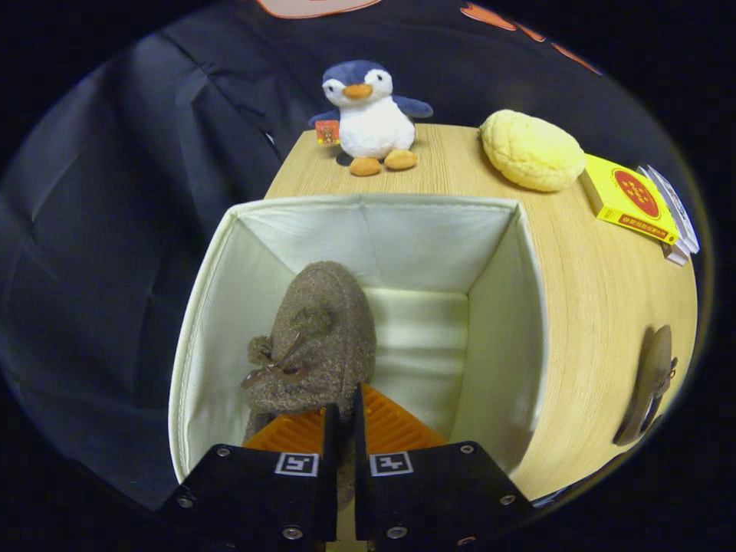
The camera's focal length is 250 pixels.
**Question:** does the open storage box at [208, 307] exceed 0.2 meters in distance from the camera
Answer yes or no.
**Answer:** no

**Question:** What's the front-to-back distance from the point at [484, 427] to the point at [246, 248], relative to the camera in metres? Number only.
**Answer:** 0.047

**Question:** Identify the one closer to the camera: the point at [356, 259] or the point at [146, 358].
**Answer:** point at [356, 259]

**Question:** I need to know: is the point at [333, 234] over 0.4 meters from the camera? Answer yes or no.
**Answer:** no

